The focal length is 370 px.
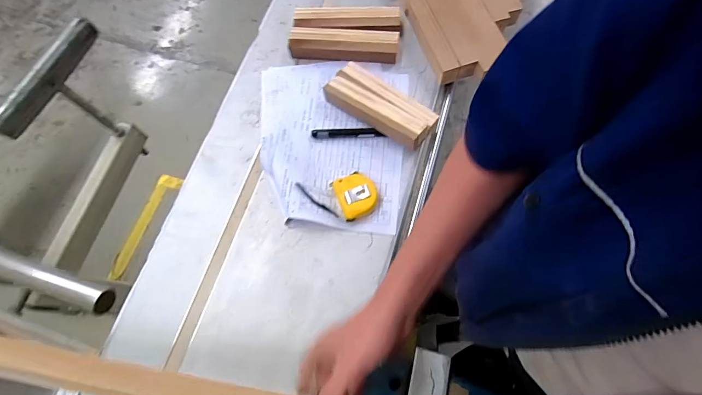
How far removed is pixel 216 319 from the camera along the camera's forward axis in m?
0.537

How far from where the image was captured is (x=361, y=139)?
2.064ft

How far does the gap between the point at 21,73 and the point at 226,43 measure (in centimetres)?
98.4

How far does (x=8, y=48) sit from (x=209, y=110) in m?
1.143

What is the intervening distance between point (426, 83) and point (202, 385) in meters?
0.569

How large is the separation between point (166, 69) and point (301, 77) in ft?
4.578

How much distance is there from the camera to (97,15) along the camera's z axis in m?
1.855

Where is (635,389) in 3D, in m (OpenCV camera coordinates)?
(0.203, 0.137, 0.261)

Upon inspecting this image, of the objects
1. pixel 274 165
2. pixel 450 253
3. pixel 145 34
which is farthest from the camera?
pixel 145 34

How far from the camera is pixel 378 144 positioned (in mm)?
624

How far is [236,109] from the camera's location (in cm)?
66.4

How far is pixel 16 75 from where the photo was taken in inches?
69.32

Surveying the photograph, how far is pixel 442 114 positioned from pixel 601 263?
0.482 m

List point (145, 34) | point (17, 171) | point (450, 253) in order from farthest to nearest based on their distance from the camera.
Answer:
point (145, 34) > point (17, 171) > point (450, 253)

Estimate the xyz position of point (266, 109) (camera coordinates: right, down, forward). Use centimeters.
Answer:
(-15.1, -15.7, 65.7)

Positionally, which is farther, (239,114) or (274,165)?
(239,114)

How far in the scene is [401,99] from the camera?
0.610 meters

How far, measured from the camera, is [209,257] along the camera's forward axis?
1.887 ft

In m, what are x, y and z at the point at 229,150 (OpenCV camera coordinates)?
(-0.211, -0.081, 0.636)

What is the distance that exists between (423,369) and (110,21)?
7.230ft

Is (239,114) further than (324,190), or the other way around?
(239,114)

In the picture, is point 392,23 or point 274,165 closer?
point 274,165

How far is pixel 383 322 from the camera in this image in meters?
0.364
